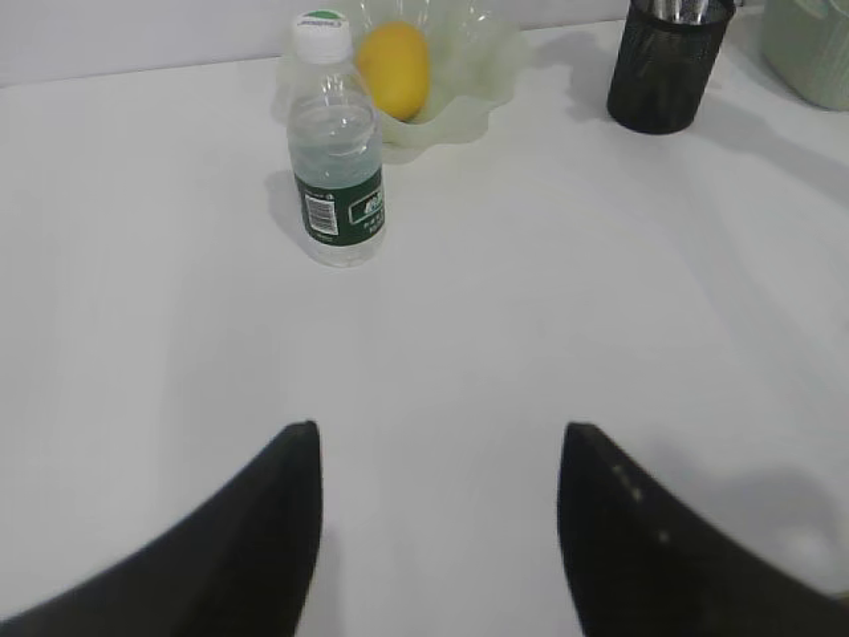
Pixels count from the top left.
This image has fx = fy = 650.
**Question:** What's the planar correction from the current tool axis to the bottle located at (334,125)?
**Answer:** 5.9 centimetres left, 3.0 centimetres up

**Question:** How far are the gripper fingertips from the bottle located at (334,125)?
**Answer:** 31.3 centimetres

